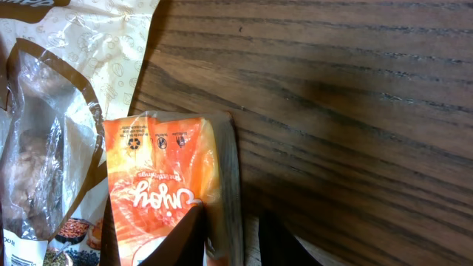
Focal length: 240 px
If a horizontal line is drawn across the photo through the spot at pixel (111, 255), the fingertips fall above it.
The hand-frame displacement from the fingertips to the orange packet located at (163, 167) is 1 in left, 1 in up and 0 in forward.
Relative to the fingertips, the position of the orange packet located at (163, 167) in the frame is higher.
